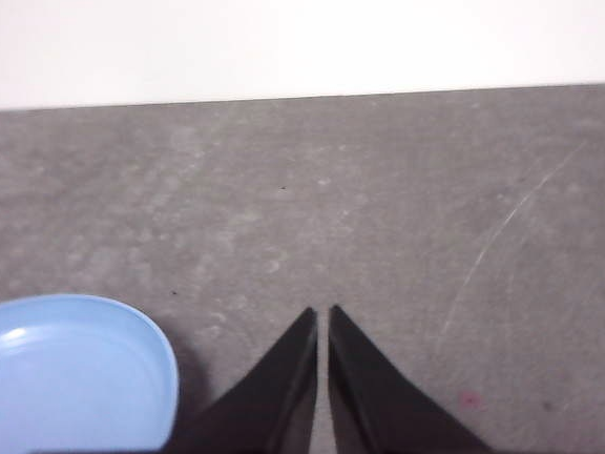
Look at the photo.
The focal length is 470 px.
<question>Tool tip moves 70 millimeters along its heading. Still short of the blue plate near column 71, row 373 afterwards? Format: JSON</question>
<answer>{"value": true}</answer>
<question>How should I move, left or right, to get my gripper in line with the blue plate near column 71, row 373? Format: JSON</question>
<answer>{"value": "left"}</answer>
